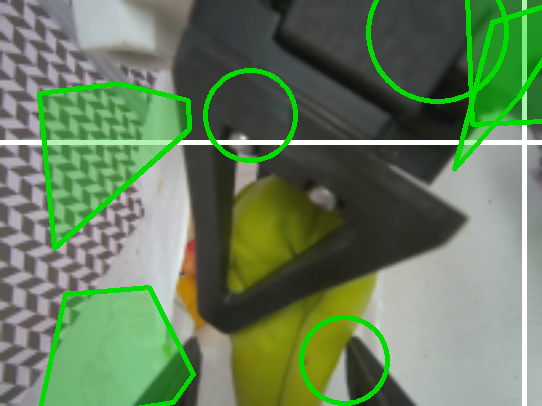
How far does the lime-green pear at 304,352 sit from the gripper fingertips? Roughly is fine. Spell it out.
Two centimetres
